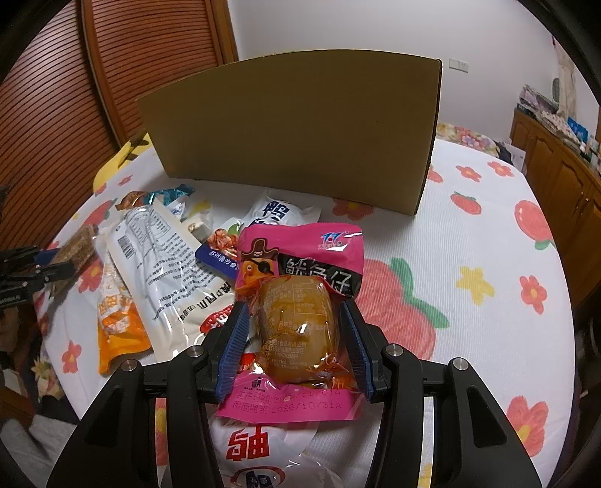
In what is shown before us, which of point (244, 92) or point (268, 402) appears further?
point (244, 92)

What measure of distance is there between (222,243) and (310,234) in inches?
2.43

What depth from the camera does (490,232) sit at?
0.146 metres

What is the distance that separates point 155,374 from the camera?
0.061 metres

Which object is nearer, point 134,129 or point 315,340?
point 315,340

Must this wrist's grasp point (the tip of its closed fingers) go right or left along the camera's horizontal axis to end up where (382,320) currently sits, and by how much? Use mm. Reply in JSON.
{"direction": "right", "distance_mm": 48}

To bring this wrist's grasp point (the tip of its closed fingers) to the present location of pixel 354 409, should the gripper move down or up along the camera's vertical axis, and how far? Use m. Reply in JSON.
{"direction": "down", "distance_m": 0.028}

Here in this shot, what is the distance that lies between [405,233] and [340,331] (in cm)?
9.9

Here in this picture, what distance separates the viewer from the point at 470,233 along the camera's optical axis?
148 mm

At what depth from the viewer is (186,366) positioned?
0.206ft

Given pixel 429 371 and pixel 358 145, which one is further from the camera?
pixel 358 145

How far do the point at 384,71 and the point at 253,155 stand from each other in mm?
129

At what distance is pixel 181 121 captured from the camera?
18.6 cm

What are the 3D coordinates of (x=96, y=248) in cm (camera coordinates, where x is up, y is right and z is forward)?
(0.0, -18.0, 15.3)

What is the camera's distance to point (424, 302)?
0.120 meters

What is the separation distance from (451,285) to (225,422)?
0.146 meters

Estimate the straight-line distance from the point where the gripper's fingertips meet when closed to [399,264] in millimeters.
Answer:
74

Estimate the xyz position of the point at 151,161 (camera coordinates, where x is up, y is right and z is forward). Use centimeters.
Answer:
(16.0, -26.2, 34.4)

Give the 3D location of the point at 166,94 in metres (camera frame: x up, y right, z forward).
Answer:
(0.150, -0.124, 0.162)

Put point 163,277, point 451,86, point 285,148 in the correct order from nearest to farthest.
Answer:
point 163,277, point 285,148, point 451,86

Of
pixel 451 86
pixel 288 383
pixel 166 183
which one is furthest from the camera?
pixel 451 86

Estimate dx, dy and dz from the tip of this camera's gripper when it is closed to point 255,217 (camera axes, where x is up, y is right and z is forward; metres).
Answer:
(0.058, -0.028, 0.028)

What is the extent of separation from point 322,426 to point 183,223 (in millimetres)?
169

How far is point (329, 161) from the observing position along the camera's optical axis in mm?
165

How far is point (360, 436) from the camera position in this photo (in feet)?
0.256

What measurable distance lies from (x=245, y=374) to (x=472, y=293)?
142mm

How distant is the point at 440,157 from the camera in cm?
23.1
